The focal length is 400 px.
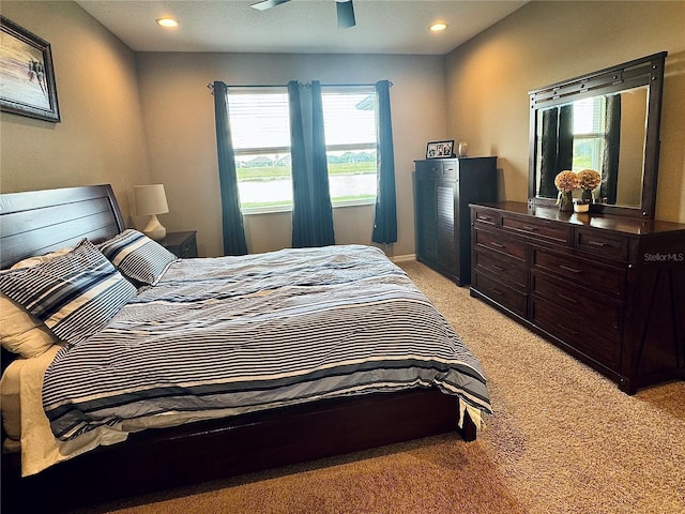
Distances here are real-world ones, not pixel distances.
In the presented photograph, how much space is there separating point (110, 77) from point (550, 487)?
4.33 metres

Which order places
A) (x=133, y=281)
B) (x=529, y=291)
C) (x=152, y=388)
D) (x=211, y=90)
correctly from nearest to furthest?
(x=152, y=388), (x=133, y=281), (x=529, y=291), (x=211, y=90)

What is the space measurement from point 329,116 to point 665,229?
11.8 ft

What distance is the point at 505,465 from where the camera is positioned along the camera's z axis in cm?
176

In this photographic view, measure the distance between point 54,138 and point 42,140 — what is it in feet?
0.45

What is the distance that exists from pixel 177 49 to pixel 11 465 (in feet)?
13.3

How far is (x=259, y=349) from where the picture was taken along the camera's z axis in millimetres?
1648

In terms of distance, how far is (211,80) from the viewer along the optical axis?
14.6 feet

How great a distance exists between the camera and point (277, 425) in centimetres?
169

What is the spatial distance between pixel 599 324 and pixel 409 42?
349 centimetres

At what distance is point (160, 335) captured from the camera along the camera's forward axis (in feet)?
5.64

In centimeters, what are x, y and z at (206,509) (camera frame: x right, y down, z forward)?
(-55, 101, 161)

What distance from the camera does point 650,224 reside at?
2.40 meters

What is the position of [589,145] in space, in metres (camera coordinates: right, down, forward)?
(1.82, -0.82, 2.96)

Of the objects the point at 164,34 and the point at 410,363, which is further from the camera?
the point at 164,34

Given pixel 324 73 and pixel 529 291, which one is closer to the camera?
pixel 529 291

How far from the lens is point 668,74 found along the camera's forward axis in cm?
244

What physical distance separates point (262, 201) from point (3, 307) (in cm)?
336

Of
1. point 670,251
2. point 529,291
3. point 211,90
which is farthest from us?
point 211,90

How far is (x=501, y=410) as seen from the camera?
2145 mm

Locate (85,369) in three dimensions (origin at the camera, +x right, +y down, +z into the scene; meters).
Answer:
(-0.98, 0.43, 1.53)

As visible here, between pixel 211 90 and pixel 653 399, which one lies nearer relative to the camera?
pixel 653 399

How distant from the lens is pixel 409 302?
1.95m
